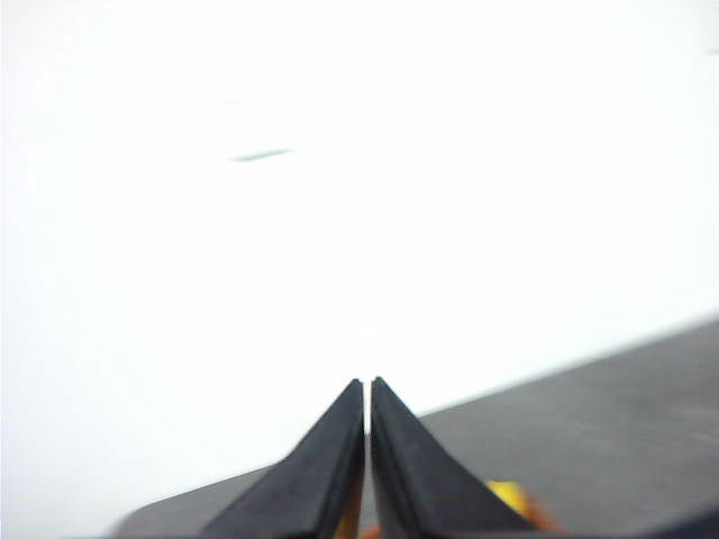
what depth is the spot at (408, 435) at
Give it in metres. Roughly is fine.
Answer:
0.09
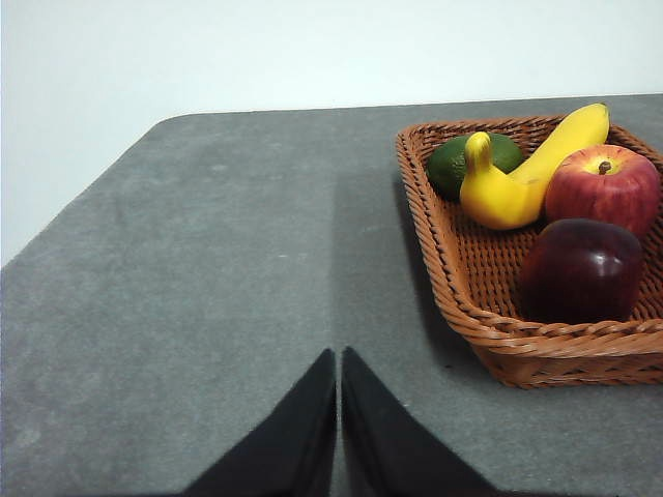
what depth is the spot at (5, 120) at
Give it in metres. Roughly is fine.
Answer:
0.70
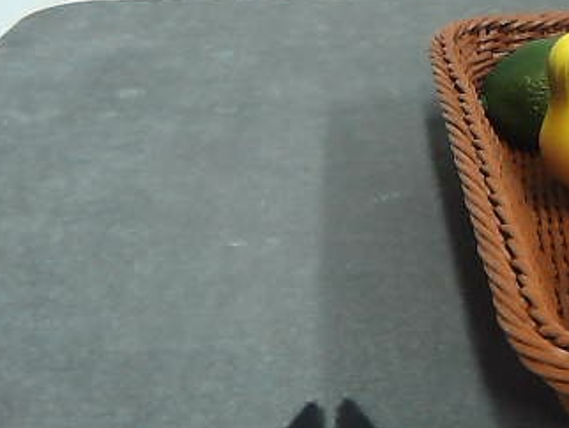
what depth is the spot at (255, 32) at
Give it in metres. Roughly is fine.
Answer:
0.64
